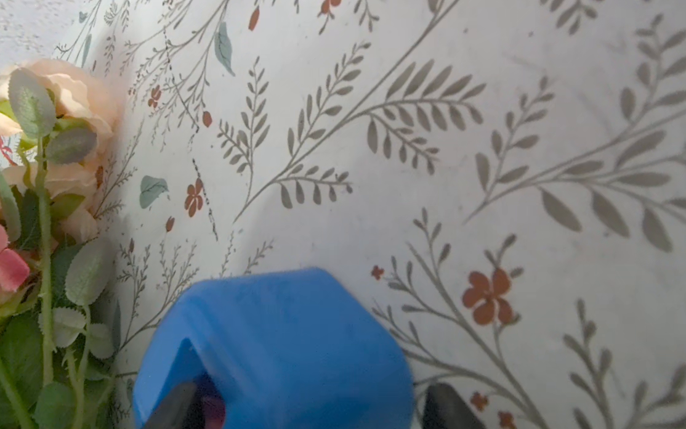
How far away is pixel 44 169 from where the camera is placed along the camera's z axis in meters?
0.24

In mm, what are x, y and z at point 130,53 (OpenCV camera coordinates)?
(-149, -105, 270)

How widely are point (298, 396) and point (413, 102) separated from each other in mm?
82

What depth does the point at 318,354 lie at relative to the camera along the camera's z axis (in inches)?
4.04

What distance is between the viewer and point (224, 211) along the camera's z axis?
181mm

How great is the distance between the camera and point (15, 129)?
253 millimetres

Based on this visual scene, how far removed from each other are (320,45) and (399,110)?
0.05 meters

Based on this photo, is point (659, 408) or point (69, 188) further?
point (69, 188)

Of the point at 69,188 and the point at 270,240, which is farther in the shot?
the point at 69,188

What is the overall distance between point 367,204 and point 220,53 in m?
0.12

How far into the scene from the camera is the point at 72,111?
24.2cm

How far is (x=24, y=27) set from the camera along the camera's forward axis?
0.40 meters

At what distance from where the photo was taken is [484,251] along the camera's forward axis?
109 mm

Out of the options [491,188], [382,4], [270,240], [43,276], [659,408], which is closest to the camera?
[659,408]

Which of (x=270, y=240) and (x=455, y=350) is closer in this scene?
(x=455, y=350)

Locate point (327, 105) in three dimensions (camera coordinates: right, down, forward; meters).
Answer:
(-0.006, -0.038, 0.149)

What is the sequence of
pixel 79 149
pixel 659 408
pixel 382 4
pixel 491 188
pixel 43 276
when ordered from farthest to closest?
pixel 79 149 > pixel 43 276 > pixel 382 4 > pixel 491 188 > pixel 659 408

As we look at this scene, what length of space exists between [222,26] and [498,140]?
0.499ft

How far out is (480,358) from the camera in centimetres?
10.8

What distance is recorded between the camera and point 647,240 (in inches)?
3.53

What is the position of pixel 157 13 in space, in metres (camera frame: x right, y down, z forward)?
(-0.121, -0.122, 0.250)

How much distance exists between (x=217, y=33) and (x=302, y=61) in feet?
0.23

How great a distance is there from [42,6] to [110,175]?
25.9 centimetres
